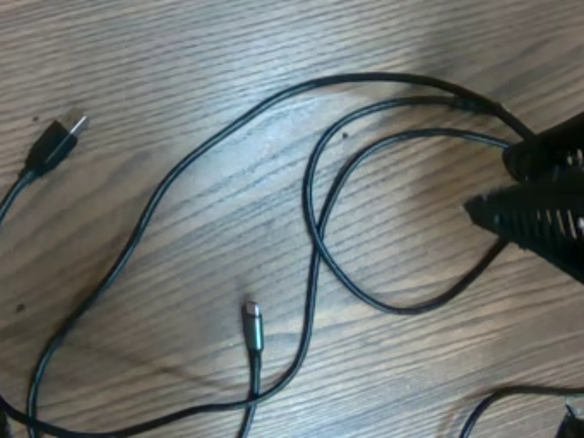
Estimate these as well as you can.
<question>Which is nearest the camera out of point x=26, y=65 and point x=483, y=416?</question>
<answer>point x=26, y=65</answer>
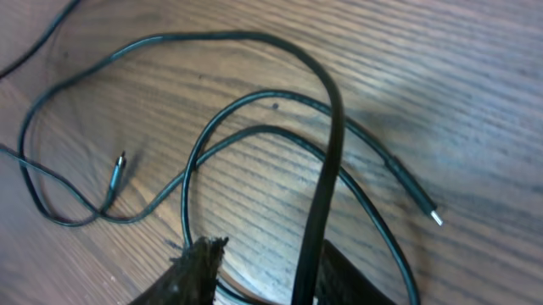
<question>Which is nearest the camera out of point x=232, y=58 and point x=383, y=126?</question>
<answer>point x=383, y=126</answer>
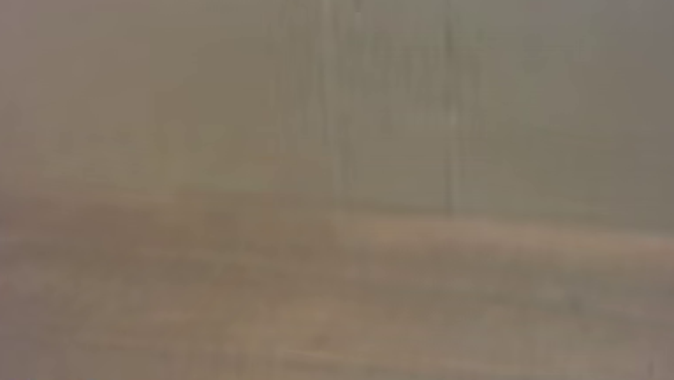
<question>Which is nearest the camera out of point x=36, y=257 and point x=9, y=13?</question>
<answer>point x=36, y=257</answer>
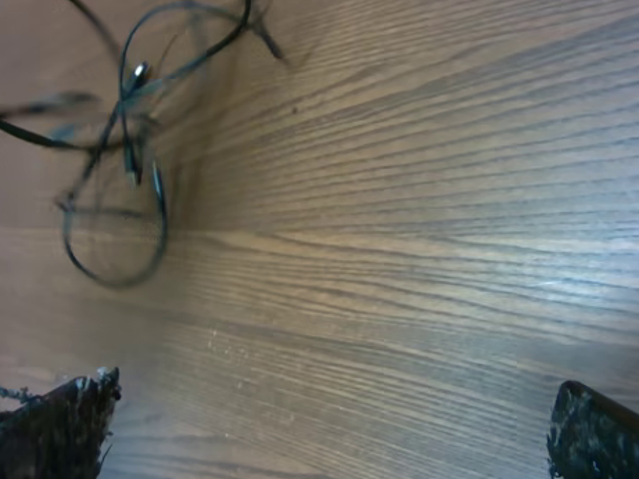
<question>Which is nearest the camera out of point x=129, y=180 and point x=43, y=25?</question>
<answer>point x=129, y=180</answer>
